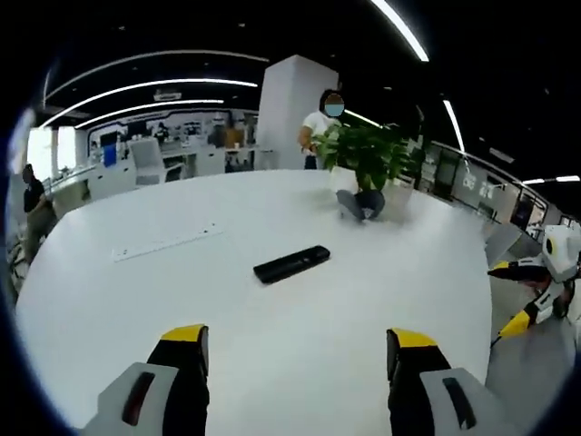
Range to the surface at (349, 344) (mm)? It's 206 millimetres away.
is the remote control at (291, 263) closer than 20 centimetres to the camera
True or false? False
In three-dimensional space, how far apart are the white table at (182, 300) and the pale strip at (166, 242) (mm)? Around 174 millimetres.
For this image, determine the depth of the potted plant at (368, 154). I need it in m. About 0.543 metres from the camera.
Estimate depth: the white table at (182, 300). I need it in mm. I'd say 226 millimetres.
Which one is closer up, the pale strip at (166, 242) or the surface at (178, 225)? The pale strip at (166, 242) is closest.
